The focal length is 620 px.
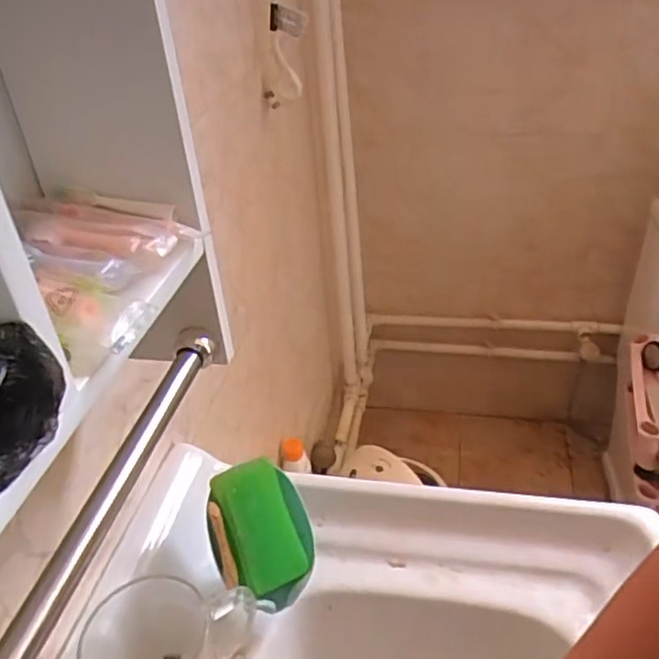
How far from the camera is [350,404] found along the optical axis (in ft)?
4.531

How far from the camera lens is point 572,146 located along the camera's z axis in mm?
1395

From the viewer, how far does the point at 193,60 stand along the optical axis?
0.623 m

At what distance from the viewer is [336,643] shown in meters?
0.576

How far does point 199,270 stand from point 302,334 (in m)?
0.738

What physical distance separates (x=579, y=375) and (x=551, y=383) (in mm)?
78

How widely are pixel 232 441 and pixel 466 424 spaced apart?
1.107 meters

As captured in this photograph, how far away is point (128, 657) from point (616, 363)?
4.543 feet

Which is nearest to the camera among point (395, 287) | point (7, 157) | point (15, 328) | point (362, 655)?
point (15, 328)

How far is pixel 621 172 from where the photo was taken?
1317 mm

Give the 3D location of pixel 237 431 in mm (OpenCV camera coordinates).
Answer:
(-118, 131, 834)

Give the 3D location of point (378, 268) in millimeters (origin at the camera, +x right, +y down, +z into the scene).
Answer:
(124, -157, 1571)

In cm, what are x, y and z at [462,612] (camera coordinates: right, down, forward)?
(11.7, 24.7, 56.1)

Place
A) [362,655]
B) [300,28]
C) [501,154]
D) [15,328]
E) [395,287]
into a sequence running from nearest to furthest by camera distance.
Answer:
[15,328], [362,655], [300,28], [501,154], [395,287]

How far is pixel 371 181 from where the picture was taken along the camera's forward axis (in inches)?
57.38

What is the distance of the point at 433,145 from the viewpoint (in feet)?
4.699

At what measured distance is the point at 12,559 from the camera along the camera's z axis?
1.415ft

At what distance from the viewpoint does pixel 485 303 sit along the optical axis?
1633 millimetres

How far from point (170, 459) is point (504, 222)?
45.17 inches

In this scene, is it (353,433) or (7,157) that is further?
(353,433)

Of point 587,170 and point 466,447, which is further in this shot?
point 466,447

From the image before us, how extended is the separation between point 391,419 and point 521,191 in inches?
30.43
